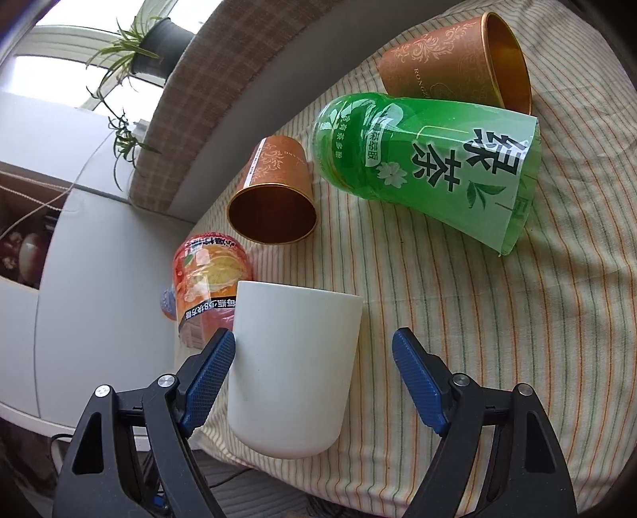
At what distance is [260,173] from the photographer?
16.8cm

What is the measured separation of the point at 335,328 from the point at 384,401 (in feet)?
0.203

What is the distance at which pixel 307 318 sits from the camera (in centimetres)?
10.4

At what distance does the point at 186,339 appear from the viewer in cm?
18.3

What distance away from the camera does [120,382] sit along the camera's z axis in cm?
39.8

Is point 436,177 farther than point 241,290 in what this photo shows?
No

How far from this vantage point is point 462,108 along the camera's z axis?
2.67 inches

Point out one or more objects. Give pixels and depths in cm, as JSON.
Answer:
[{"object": "cup", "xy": [295, 371], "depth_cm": 10.2}, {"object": "green tea bottle", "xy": [430, 159], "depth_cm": 7.8}]

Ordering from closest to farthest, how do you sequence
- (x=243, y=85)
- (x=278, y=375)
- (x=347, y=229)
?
1. (x=278, y=375)
2. (x=347, y=229)
3. (x=243, y=85)

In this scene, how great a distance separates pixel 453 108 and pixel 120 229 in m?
0.730

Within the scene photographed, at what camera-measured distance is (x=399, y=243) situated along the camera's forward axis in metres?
0.143

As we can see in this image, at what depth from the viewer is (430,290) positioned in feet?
0.403

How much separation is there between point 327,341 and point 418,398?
4.8cm

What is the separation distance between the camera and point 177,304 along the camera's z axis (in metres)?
0.194

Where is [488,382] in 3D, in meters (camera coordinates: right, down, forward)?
(0.085, 0.057, 0.086)

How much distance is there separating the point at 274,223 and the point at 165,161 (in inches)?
16.29

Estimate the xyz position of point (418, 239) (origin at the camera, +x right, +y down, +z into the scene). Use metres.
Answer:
(0.061, -0.015, 0.134)

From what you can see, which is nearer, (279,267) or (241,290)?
(241,290)
